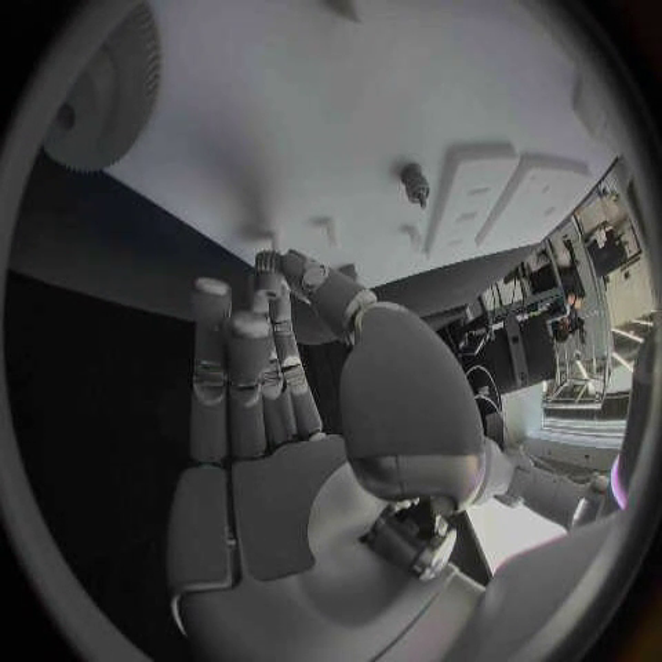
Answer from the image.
### Which is nearer in depth, point (311, 217) or the small peg at (414, 184)?
The small peg at (414, 184)

### So how far away from us is point (262, 196) in this picture?
About 0.092 meters

### How far does the camera sit from point (338, 130)?
About 0.066 meters

### Point (210, 174) and point (217, 261): which is further from the camera?
Point (217, 261)

### I'd like the distance from the camera to point (167, 294).
About 0.156 meters

### distance from point (210, 174) to the small peg at (414, 184)?
About 0.107 meters

